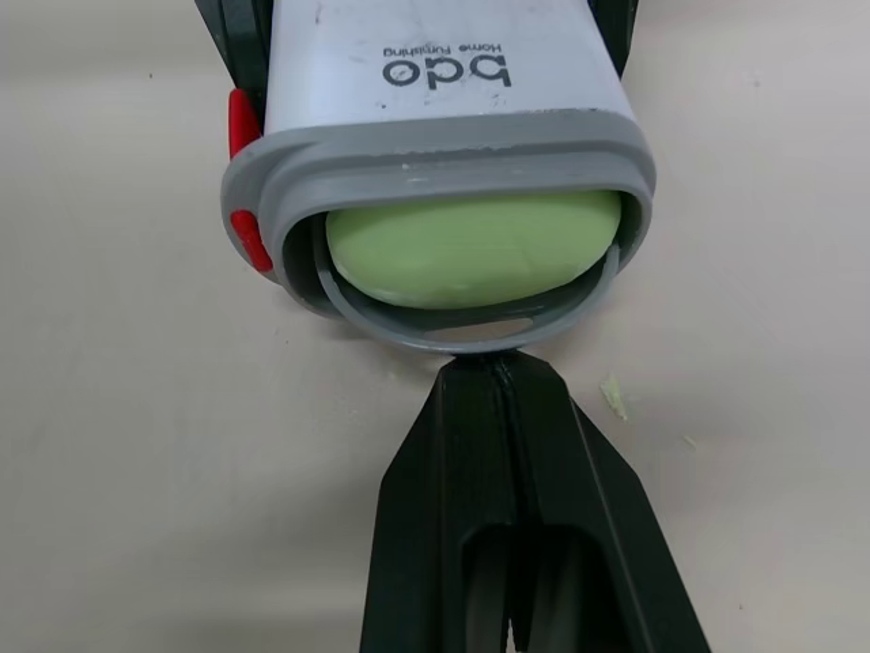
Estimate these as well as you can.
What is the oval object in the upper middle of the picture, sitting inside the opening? A green bar of soap
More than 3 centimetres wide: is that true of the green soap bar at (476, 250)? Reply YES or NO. NO
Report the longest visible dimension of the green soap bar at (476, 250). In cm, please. 4.5
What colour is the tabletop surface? The surface is a pale off-white or beige.
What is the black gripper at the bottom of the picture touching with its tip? The rim of the grey and white container
